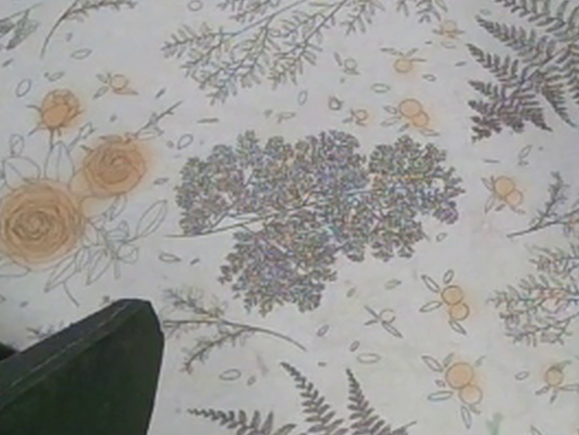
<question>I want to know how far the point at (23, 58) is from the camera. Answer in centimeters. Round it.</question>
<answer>47 cm.</answer>
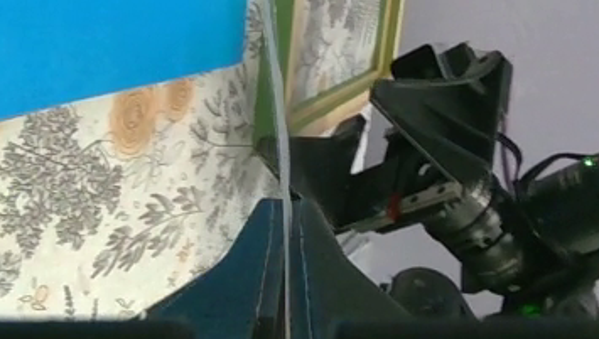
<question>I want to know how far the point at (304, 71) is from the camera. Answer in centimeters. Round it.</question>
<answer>56 cm.</answer>
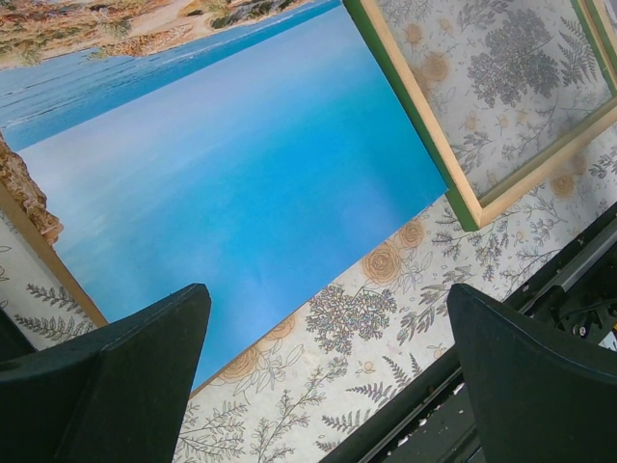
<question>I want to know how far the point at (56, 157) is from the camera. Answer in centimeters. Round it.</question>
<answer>28 cm.</answer>
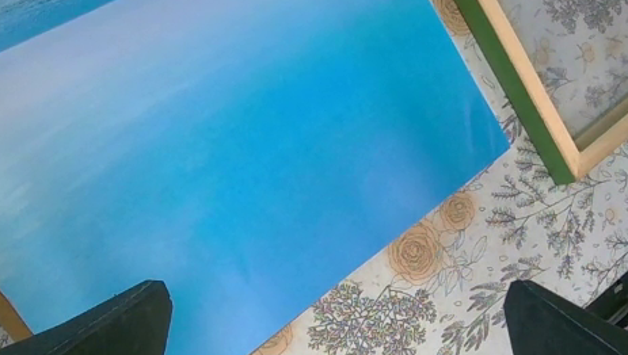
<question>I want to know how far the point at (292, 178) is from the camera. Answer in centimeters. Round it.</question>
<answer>34 cm.</answer>
